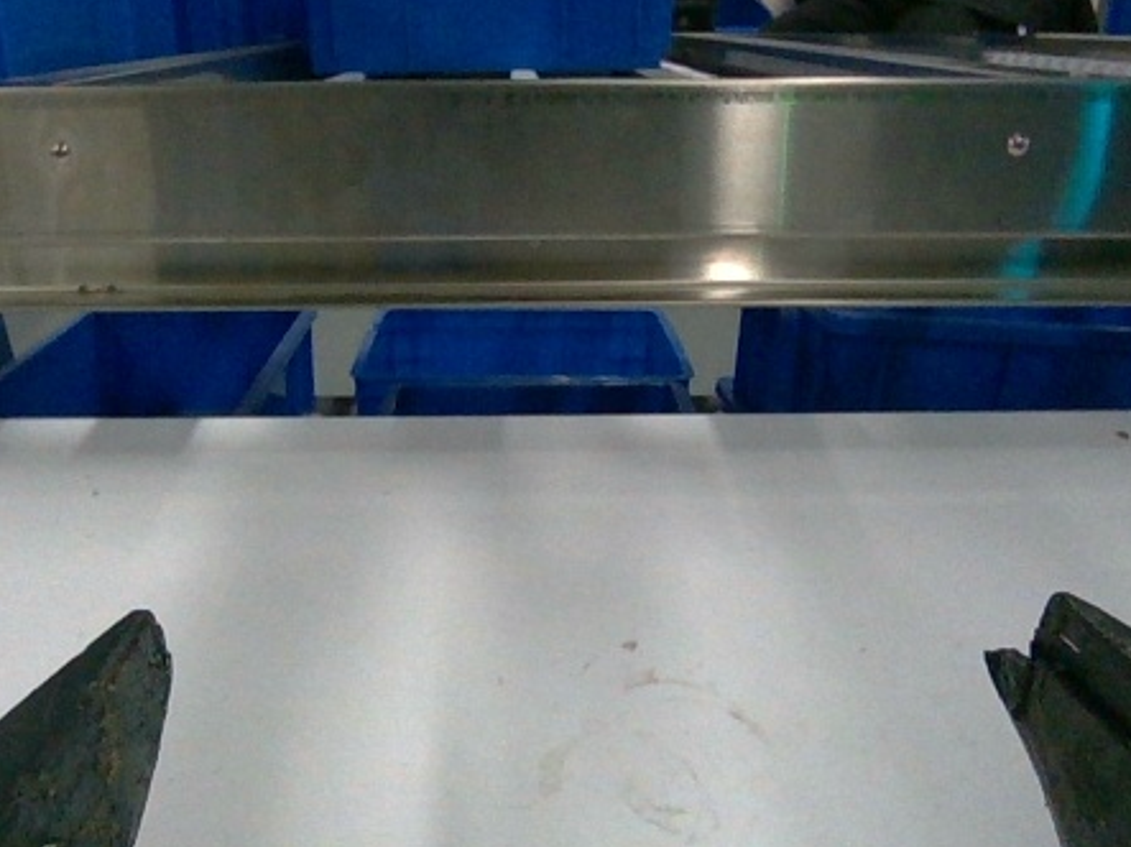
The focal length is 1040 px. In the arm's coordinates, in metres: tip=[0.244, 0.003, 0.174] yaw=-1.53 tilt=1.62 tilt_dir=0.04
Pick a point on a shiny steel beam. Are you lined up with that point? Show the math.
Shiny steel beam: pixel (488, 190)
Spot straight below the gripper: below the image
Gap right in the image ~ -0.018 m
Gap up in the image ~ 0.366 m
Image right, in the arm's axes = (cos(yaw), sin(yaw)) = (cos(-1.53), sin(-1.53)) = (0.041, -0.999)
Image up, in the arm's axes = (-sin(yaw), cos(yaw)) = (0.999, 0.041)
Move = gap right * image right + gap up * image up = -0.018 * (0.041, -0.999) + 0.366 * (0.999, 0.041) = (0.365, 0.033) m
Target = tip + move = (0.244, 0.003) + (0.365, 0.033) = (0.609, 0.036) m
Distance to move = sqrt(0.365**2 + 0.033**2) = 0.366 m
Lined up (within 0.02 m)? 0.366 >= 0.02, so no
